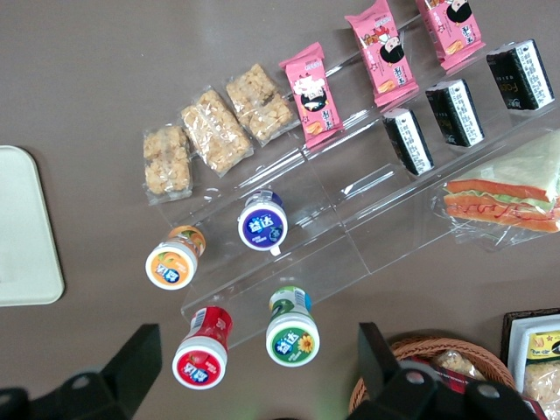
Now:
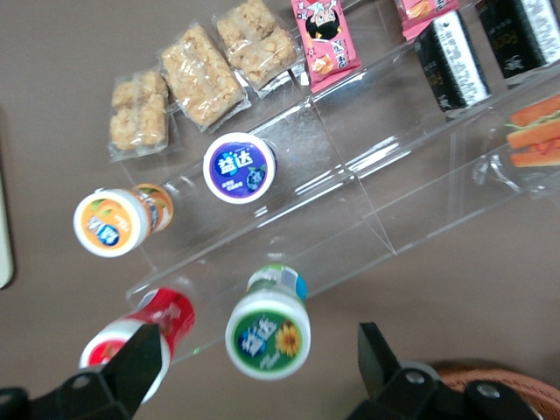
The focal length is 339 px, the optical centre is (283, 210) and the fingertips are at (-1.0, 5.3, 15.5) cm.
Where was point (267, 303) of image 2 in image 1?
[292, 323]
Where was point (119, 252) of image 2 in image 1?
[179, 286]
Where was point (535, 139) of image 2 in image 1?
[459, 202]
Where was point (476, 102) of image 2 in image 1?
[424, 172]
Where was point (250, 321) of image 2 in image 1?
[282, 334]
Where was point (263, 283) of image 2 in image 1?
[283, 302]
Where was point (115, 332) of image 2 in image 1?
[193, 346]
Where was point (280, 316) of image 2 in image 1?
[301, 330]
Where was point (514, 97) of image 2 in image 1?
[448, 168]
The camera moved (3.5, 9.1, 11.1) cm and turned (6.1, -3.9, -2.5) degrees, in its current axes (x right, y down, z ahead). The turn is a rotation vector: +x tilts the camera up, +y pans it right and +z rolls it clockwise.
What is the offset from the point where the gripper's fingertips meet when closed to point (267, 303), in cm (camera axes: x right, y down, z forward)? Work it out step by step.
Match in image 1: (292, 323)
Lens distortion: small
Corrected for the turn = (292, 323) rotated by (-6.1, 3.9, 2.5) degrees = (310, 366)
Disparity in y = 366 - 303 = 63 px
Pixels from centre = 366 - 210 = 156 px
Depth = (focal length · move down - pixels from centre · move ahead) / disparity = (339 · 9.1 - 156 · 11.1) / 63 = (3084.9 - 1731.6) / 63 = 1353.3 / 63 = 21.5 cm
Right of the camera = (x - centre x) · depth / focal length = (267 - 283) · 21.5 / 339 = -1.0 cm
Down from the camera = (y - centre y) · depth / focal length = (303 - 210) · 21.5 / 339 = 5.9 cm
From the fingertips = (right, down, depth) - fingertips = (-1.0, 5.9, 21.5) - (-1.0, 5.3, 15.5) = (0.0, 0.6, 6.0) cm
Between the fingers? no
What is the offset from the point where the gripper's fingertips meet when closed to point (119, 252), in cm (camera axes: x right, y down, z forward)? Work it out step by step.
Match in image 1: (179, 286)
Lens distortion: small
Corrected for the turn = (179, 286) rotated by (-6.1, 3.9, 2.5) degrees = (197, 319)
Disparity in x = 197 - 119 = 78 px
Pixels from centre = 197 - 283 = -86 px
Depth = (focal length · move right - pixels from centre · move ahead) / disparity = (339 · 3.5 - (-86) · 11.1) / 78 = (1186.5 - (-954.6)) / 78 = 2141.1 / 78 = 27.4 cm
Right of the camera = (x - centre x) · depth / focal length = (119 - 283) · 27.4 / 339 = -13.3 cm
Down from the camera = (y - centre y) · depth / focal length = (252 - 210) · 27.4 / 339 = 3.4 cm
From the fingertips = (right, down, depth) - fingertips = (-13.3, 3.4, 27.4) - (-1.0, 5.3, 15.5) = (-12.3, -1.9, 11.9) cm
Between the fingers? no
